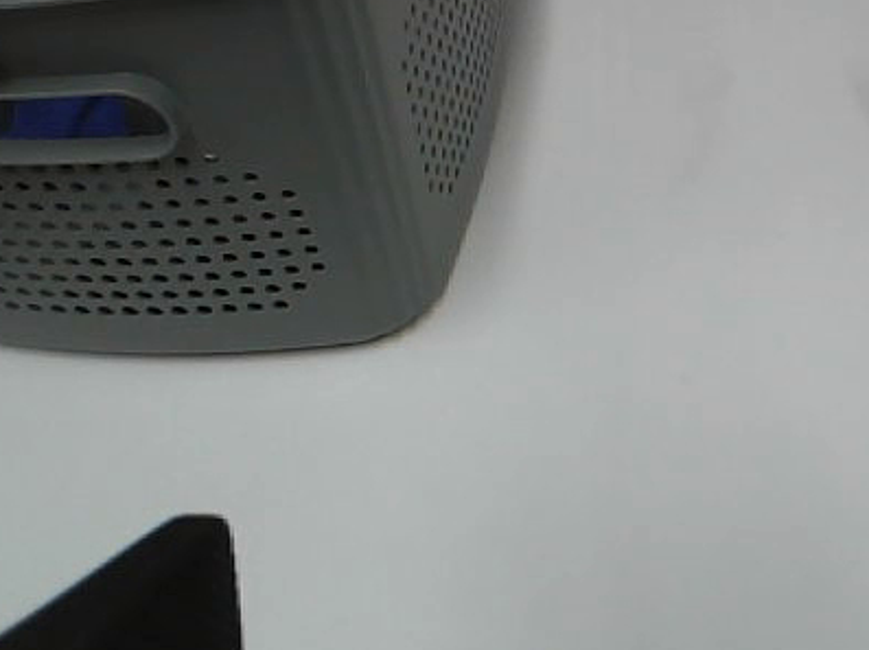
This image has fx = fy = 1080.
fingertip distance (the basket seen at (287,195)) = 31 cm
